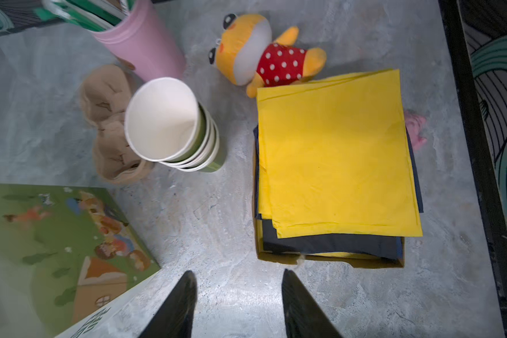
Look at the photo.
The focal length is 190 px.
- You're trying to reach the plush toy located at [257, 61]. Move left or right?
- The answer is right.
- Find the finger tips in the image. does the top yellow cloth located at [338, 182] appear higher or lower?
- In the image, the top yellow cloth located at [338, 182] appears higher than the finger tips.
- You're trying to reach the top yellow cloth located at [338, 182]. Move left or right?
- The answer is right.
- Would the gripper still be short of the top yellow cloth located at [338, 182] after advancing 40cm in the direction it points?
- no
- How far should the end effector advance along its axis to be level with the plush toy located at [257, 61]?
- That'd be 33cm.
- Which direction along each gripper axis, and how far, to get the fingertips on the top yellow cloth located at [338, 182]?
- Move the gripper 16cm right, 6cm down and 20cm forward.
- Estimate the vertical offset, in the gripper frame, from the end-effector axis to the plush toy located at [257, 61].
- The TCP, moving up or down in the gripper's frame to center on the plush toy located at [257, 61], needs to go 9cm up.
